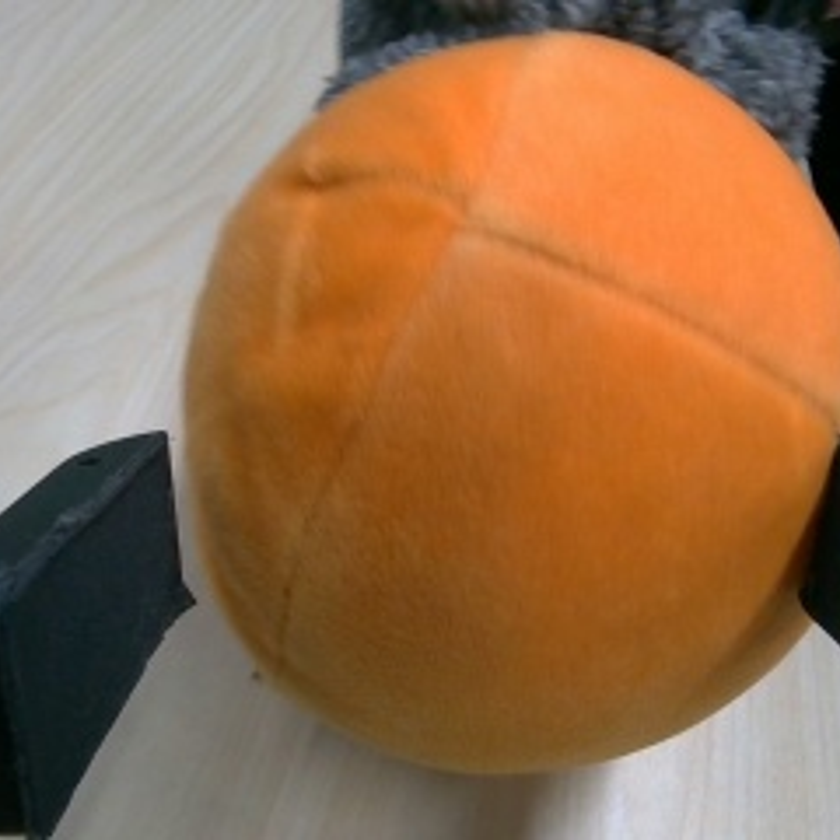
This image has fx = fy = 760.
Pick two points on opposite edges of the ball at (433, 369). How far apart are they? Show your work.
Actual span ≈ 7.8 cm
Opposite edges: (203, 287), (816, 506)
Apparent span = √((816 - 203)² + (506 - 287)²) = 651 px
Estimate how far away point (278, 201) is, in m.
0.09
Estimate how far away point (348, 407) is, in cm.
7.8
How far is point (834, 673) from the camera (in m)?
0.19
